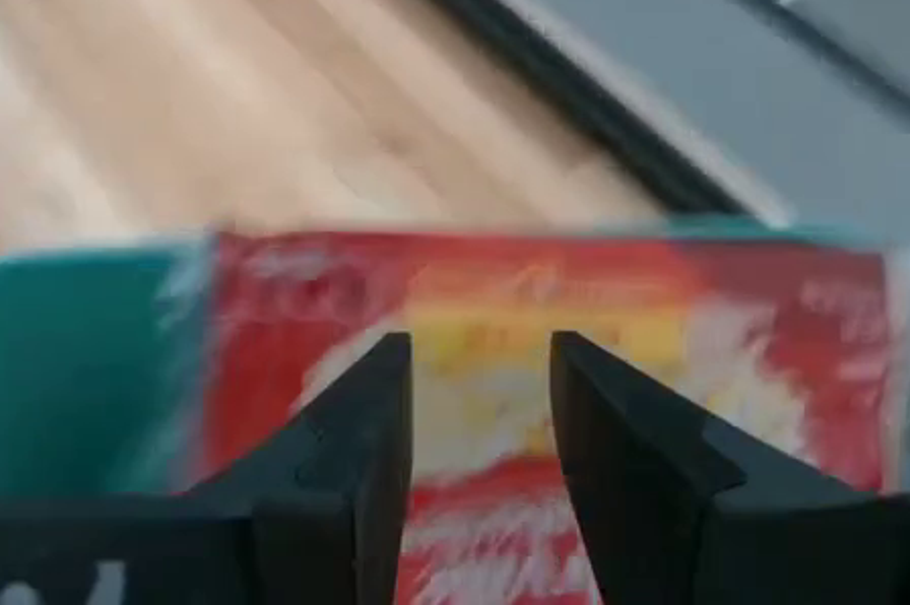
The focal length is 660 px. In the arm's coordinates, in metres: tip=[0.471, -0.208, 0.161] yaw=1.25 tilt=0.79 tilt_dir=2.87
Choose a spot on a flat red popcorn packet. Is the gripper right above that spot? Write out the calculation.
Flat red popcorn packet: at (482, 372)
Going straight down, the gripper lands at: (484, 393)
Error right in the picture ≈ 0.001 m
Error up in the picture ≈ 0.004 m
Picture right, in the arm's axes = (cos(yaw), sin(yaw)) = (cos(1.25), sin(1.25)) = (0.315, 0.949)
Picture up, in the arm's axes = (-sin(yaw), cos(yaw)) = (-0.949, 0.315)
Move = error right · picture right + error up · picture up = 0.001 · (0.315, 0.949) + 0.004 · (-0.949, 0.315) = (-0.003, 0.002) m
Target = tip + move = (0.471, -0.208) + (-0.003, 0.002) = (0.468, -0.206) m
Distance to move = √((-0.003)² + 0.002²) = 0.004 m
Lined up (within 0.02 m)? 0.004 < 0.02, so yes
